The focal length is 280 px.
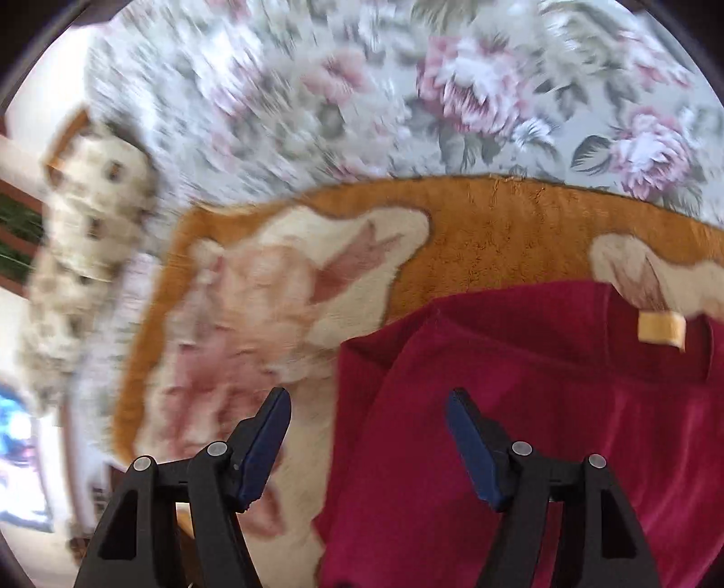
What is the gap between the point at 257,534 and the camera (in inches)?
7.10

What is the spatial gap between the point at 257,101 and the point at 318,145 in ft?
0.27

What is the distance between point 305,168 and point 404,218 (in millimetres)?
113

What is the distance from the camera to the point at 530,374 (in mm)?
137

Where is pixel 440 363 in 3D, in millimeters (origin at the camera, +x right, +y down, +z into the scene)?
(45, 25, 158)

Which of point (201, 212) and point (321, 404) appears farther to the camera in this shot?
point (201, 212)

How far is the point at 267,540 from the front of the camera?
6.92 inches

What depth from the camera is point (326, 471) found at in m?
0.18

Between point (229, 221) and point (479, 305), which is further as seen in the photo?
point (229, 221)

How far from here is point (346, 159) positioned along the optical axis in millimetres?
221

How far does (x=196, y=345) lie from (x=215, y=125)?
0.27 m

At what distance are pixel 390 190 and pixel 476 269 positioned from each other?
0.372 ft

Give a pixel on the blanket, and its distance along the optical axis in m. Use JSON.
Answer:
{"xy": [498, 226], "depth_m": 0.189}

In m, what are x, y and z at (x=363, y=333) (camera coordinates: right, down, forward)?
(-0.001, 0.009, 0.208)

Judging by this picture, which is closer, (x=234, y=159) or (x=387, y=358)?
(x=387, y=358)

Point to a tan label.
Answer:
(662, 331)

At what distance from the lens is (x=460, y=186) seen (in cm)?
20.8

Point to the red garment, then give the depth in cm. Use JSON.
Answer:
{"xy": [543, 430], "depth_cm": 11.9}

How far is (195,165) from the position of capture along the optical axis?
0.929 ft

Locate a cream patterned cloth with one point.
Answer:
[86,235]

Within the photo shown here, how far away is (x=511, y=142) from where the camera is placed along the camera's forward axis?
149 millimetres
